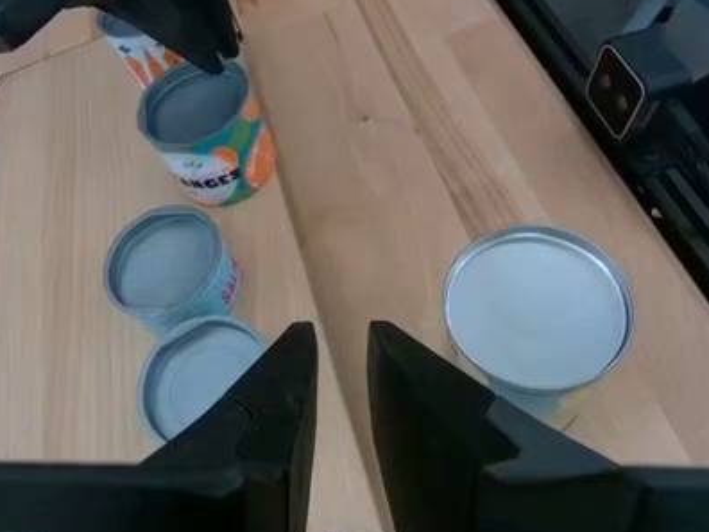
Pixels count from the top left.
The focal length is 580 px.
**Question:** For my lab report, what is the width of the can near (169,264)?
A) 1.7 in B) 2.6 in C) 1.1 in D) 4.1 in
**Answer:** B)

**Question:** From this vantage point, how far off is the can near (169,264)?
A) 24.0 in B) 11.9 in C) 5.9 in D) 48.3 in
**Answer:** B)

